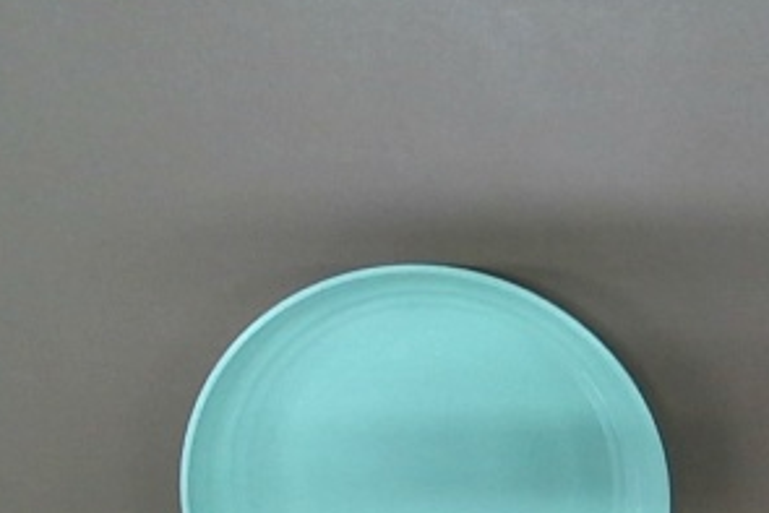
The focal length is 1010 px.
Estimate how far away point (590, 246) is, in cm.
40.7
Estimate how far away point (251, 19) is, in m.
0.395
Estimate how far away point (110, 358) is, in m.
0.426
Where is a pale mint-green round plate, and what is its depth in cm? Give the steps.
Location: (428, 480)
Edges: (183, 494), (668, 494)
Apparent size = 668 - 183 = 485 px
Actual size ≈ 19.7 cm
Depth = focal length × actual size / apparent size = 1010 × 19.7 / 485 = 41.0 cm
